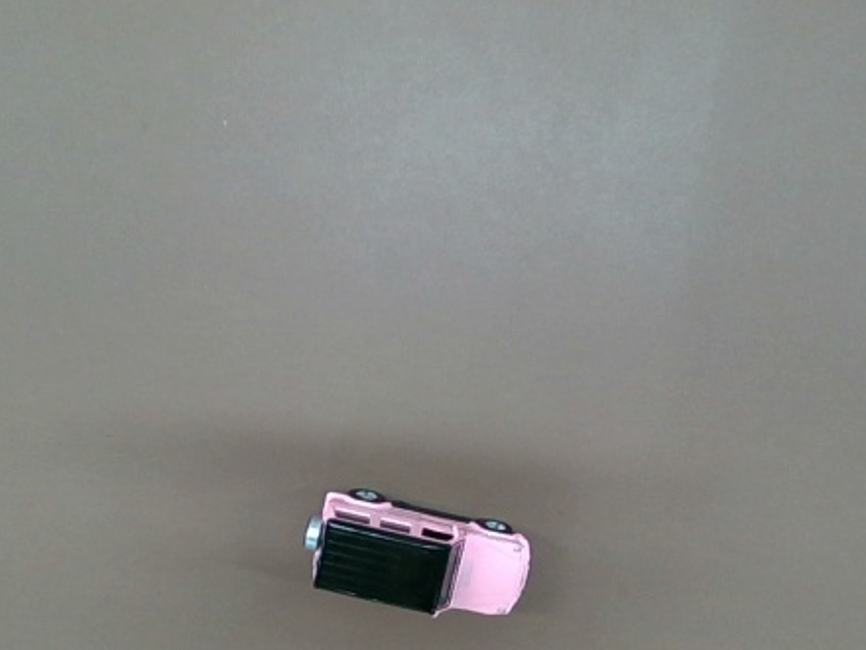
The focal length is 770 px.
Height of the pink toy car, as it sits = 5 cm.
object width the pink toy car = 6 cm.
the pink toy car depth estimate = 42 cm.
